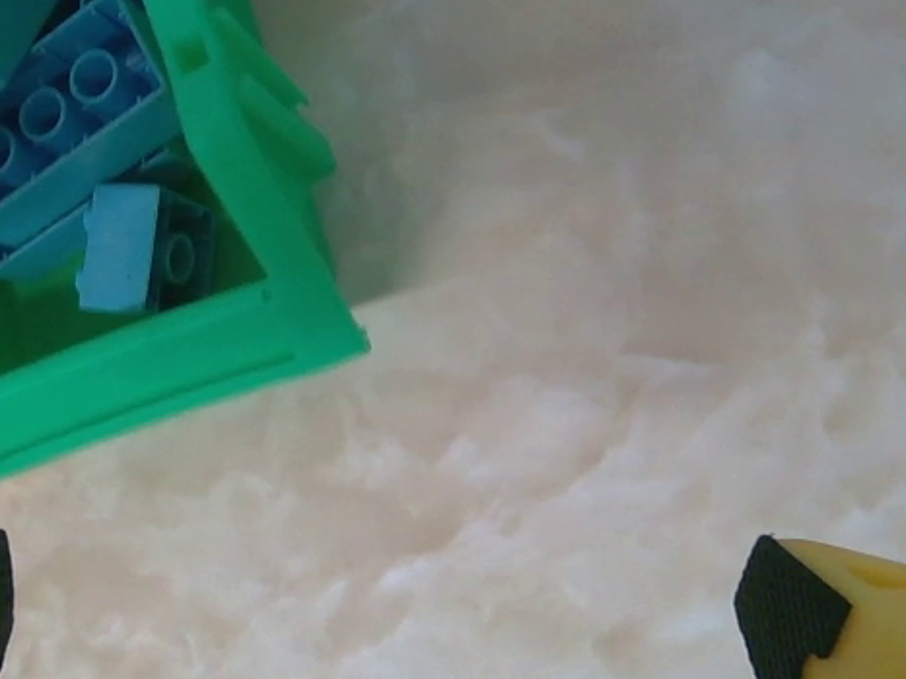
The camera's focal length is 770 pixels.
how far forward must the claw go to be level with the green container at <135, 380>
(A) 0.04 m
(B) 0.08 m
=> (B)
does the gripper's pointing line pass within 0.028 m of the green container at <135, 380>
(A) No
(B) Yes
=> (A)
